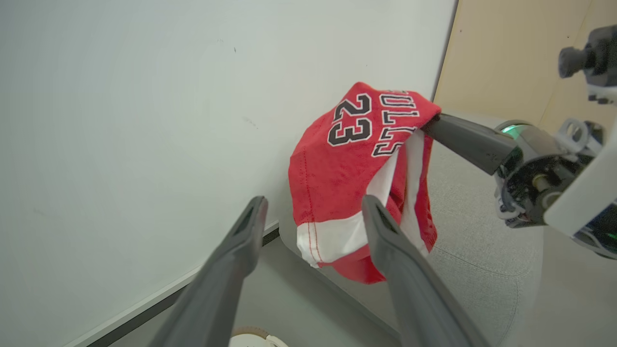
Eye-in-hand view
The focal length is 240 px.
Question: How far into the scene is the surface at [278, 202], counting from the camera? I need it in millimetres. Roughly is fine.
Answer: 790

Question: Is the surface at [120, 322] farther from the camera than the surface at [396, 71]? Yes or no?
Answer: No

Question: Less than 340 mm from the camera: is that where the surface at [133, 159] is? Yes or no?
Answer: No

